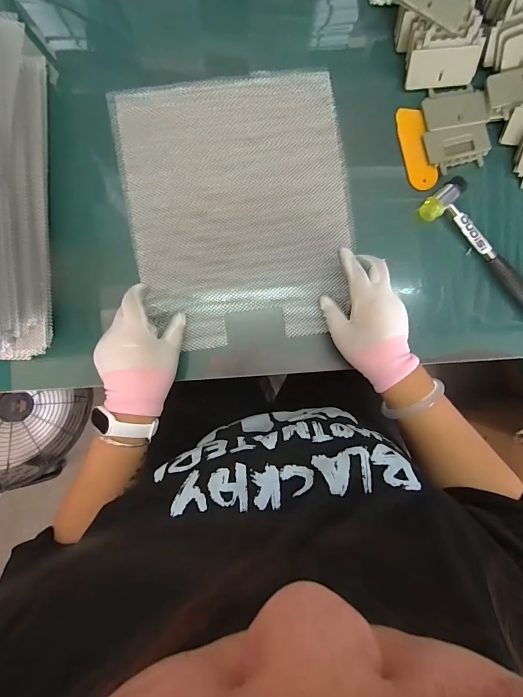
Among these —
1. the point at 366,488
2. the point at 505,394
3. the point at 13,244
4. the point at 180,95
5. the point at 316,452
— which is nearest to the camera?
the point at 366,488

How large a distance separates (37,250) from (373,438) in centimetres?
42.3

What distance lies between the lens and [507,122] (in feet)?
1.524

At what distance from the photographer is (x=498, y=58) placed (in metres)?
0.455

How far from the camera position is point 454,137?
0.471 metres

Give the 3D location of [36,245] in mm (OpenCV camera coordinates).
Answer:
(-263, -120, 425)

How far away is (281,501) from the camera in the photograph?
11.38 inches

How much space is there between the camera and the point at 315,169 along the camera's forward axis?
46.7 centimetres

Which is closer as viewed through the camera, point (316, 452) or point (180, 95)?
point (316, 452)

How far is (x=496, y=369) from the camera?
118.2 cm

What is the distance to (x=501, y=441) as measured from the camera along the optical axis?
0.896 meters

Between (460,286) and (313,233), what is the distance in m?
0.624

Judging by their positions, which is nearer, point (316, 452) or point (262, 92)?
point (316, 452)

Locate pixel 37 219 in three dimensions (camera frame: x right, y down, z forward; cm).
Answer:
(-26.6, -15.3, 43.2)

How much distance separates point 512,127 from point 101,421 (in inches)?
24.22

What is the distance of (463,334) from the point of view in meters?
0.927

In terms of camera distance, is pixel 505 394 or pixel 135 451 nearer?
pixel 135 451

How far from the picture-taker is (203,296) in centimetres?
46.1

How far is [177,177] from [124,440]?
317 mm

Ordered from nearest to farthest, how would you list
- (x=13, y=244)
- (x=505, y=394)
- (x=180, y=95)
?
(x=13, y=244), (x=180, y=95), (x=505, y=394)

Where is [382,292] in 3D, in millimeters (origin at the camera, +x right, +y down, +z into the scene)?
(138, -64, 415)

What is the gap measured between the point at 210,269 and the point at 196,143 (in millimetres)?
155

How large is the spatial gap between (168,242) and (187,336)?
117 millimetres
